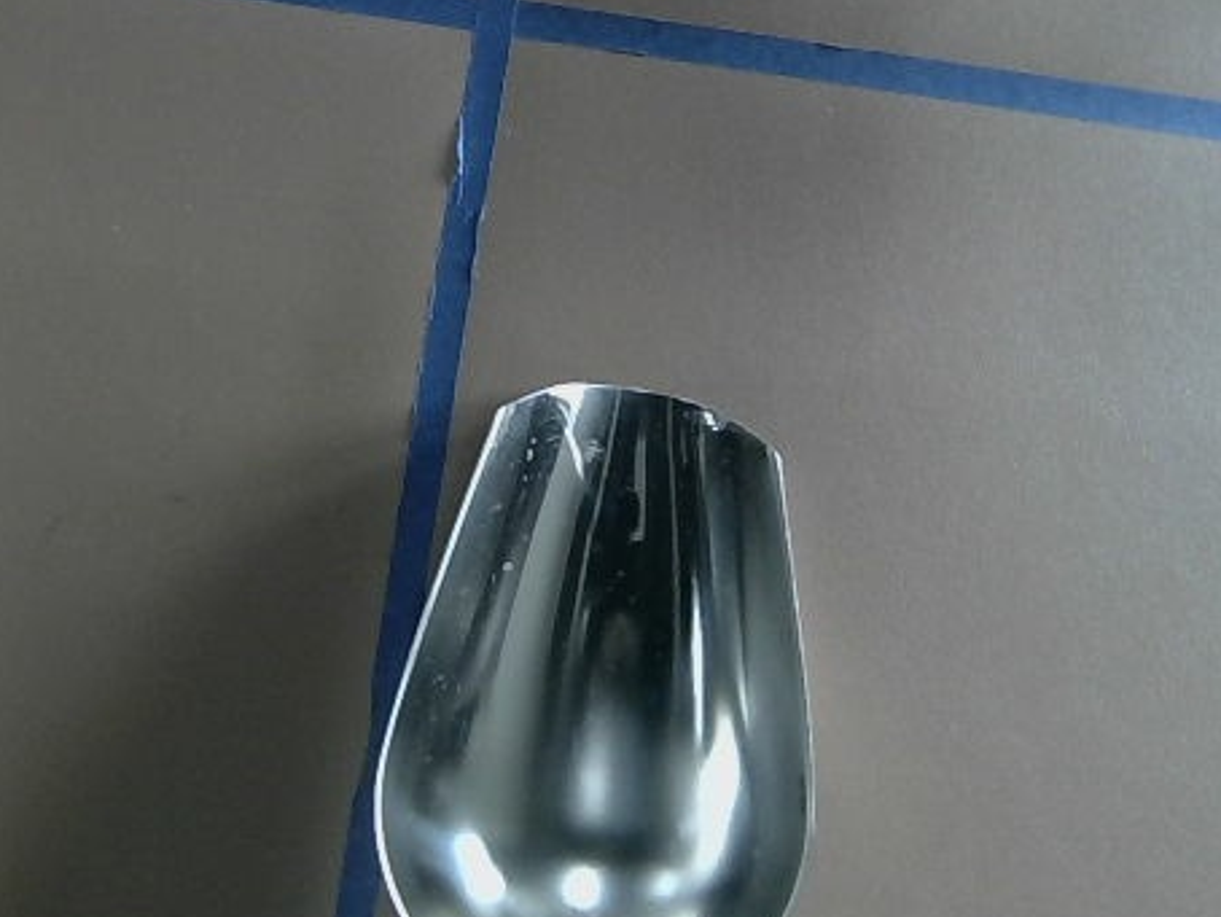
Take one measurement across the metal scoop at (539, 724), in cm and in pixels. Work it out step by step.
True size ≈ 10.1 cm
Endpoints: (391, 724), (808, 724)
Size in the image = 808 - 391 = 417 px
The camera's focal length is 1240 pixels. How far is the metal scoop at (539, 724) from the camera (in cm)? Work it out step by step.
Distance from the camera = focal length * true size / size in the image = 1240 * 10.1 / 417 = 30.0 cm
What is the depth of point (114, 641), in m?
0.321
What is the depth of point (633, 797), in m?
0.292
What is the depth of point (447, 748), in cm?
29.4
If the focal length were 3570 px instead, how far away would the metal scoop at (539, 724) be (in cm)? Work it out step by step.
Distance from the camera = focal length * true size / size in the image = 3570 * 10.1 / 417 = 86.5 cm
